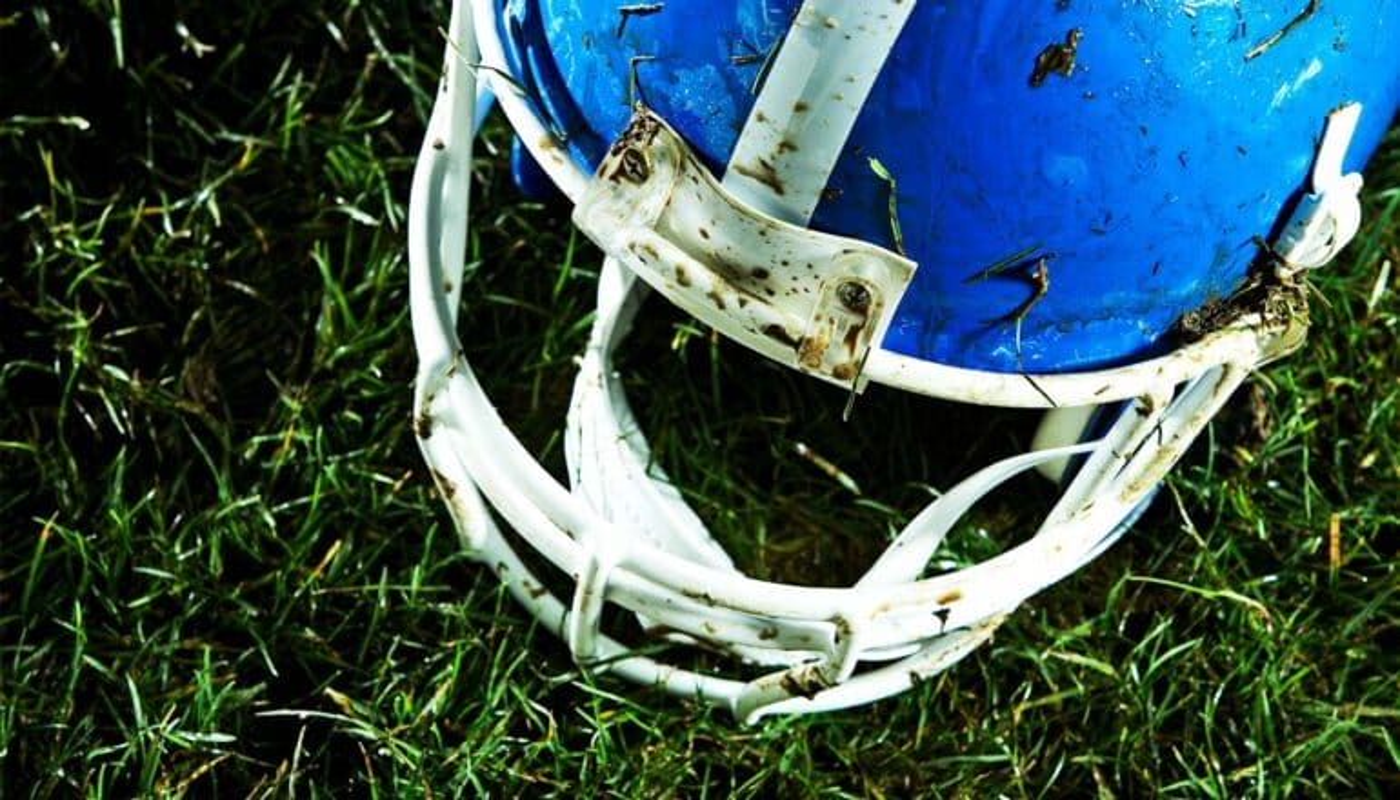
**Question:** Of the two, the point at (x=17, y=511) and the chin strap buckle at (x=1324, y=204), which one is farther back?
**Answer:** the point at (x=17, y=511)

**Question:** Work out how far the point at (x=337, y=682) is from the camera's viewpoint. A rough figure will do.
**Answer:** 0.81 m

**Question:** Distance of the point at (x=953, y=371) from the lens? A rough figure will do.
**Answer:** 0.66 m

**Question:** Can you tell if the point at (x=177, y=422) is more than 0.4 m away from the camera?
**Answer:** yes

